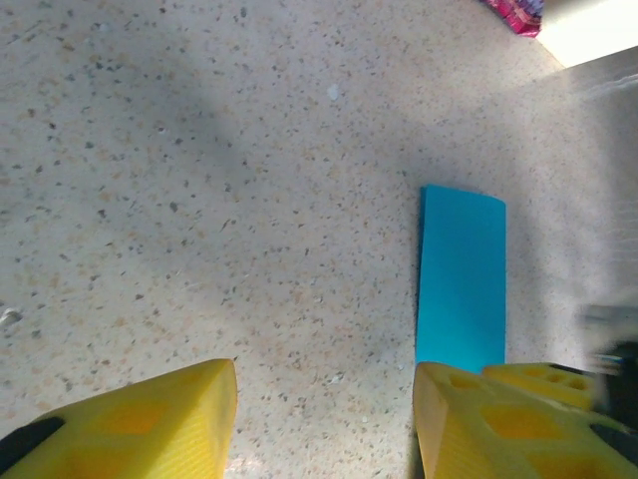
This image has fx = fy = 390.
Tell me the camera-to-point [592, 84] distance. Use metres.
Roughly 0.511 metres
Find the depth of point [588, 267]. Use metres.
Roughly 0.466 metres
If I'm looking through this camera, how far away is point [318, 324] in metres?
Roughly 0.210 metres
